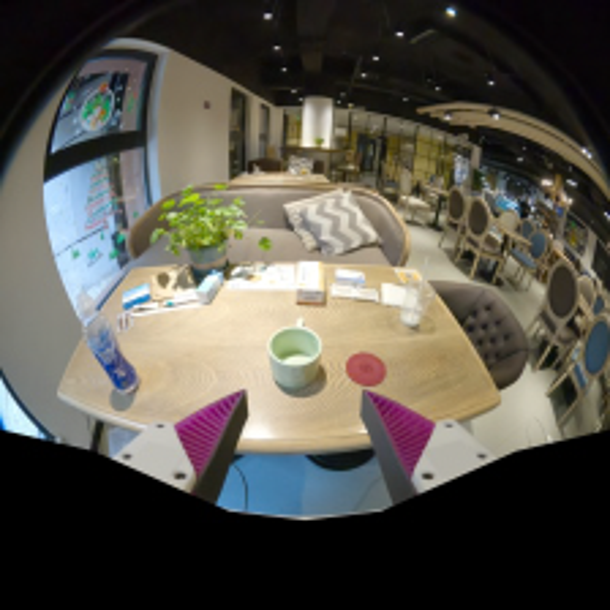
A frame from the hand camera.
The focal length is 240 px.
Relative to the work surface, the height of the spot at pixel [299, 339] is 51 mm.
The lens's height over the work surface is 411 mm.
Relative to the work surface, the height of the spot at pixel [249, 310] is 0 mm.
